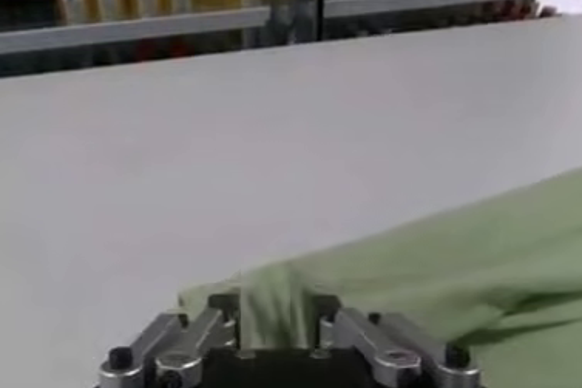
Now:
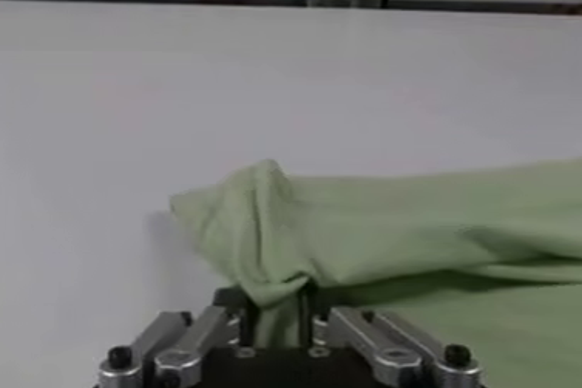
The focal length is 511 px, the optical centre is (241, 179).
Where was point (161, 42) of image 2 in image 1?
[124, 108]
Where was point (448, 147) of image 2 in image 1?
[427, 180]
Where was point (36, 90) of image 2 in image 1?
[10, 183]
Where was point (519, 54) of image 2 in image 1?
[465, 70]
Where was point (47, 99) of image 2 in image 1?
[24, 192]
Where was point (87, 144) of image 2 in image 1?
[80, 237]
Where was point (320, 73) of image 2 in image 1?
[288, 119]
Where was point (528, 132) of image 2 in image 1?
[494, 151]
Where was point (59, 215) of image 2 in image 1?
[73, 325]
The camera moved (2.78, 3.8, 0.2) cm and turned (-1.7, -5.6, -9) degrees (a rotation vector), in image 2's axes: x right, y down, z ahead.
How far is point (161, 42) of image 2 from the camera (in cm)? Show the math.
Same point in image 1: (124, 108)
Lens distortion: small
Corrected for the turn = (124, 108) rotated by (1.7, 5.6, 9) degrees = (188, 80)
Parallax in y = 80 - 42 = 38 px
Pixels from centre = 80 - 179 = -99 px
Depth = (focal length * move down - pixels from centre * move ahead) / parallax = (511 * 3.8 - (-99) * 0.2) / 38 = (1941.8 - (-19.8)) / 38 = 1961.6 / 38 = 51.6 cm
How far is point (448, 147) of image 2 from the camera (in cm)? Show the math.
Same point in image 1: (427, 180)
Lens distortion: small
Corrected for the turn = (427, 180) rotated by (1.7, 5.6, 9) degrees = (484, 199)
Parallax in y = 199 - 147 = 52 px
Pixels from centre = 199 - 179 = 20 px
Depth = (focal length * move down - pixels from centre * move ahead) / parallax = (511 * 3.8 - 20 * 0.2) / 52 = (1941.8 - 4) / 52 = 1937.8 / 52 = 37.3 cm
